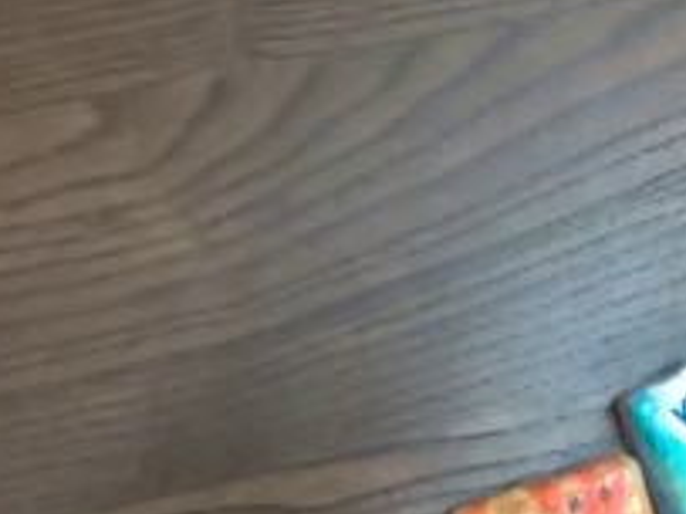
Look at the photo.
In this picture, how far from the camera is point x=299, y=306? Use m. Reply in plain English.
Point x=299, y=306 sits 0.335m from the camera.
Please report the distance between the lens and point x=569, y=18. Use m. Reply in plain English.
The camera depth at point x=569, y=18 is 0.344m.
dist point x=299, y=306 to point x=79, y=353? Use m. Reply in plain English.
The 3D distance between point x=299, y=306 and point x=79, y=353 comes to 0.064m.
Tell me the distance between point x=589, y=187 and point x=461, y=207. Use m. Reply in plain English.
Going straight from point x=589, y=187 to point x=461, y=207 covers 0.040m.
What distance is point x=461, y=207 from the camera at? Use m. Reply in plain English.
Point x=461, y=207 has a depth from the camera of 0.336m.
